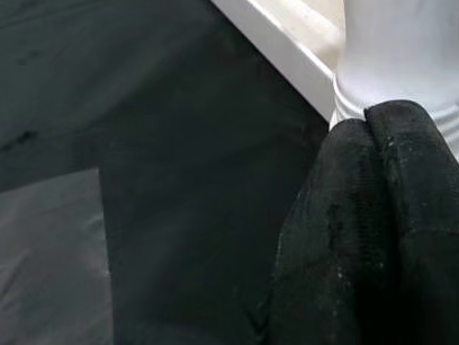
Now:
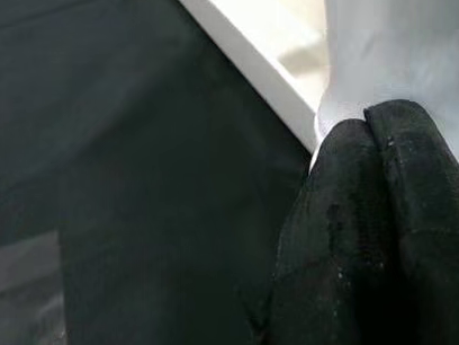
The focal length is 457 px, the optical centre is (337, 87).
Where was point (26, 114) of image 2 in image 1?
[71, 80]
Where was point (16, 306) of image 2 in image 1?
[67, 219]
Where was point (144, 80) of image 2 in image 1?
[171, 54]
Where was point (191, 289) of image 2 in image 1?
[207, 210]
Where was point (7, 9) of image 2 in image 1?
out of view
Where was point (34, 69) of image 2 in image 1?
[77, 45]
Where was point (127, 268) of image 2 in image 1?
[155, 195]
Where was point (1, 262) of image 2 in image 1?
[54, 188]
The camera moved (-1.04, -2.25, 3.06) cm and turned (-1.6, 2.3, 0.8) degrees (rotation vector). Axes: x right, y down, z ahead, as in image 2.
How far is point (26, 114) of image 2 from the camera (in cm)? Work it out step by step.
Same point in image 1: (71, 80)
Lens distortion: small
Corrected for the turn = (71, 80) rotated by (1.6, -2.3, -0.8) degrees = (45, 71)
Shift in y = 71 - 114 = -43 px
Pixels from centre = 71 - 87 = -16 px
Depth = (focal length · move down - pixels from centre · move ahead) / shift = (457 · (-2.25) - (-16) · 3.06) / (-43) = (-1028.25 - (-48.96)) / (-43) = -979.29 / (-43) = 22.8 cm
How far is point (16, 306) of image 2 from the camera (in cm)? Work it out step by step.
Same point in image 1: (67, 219)
Lens distortion: small
Corrected for the turn = (67, 219) rotated by (1.6, -2.3, -0.8) degrees = (46, 212)
Shift in y = 212 - 306 = -94 px
Pixels from centre = 212 - 87 = 125 px
Depth = (focal length · move down - pixels from centre · move ahead) / shift = (457 · (-2.25) - 125 · 3.06) / (-94) = (-1028.25 - 382.5) / (-94) = -1410.75 / (-94) = 15.0 cm
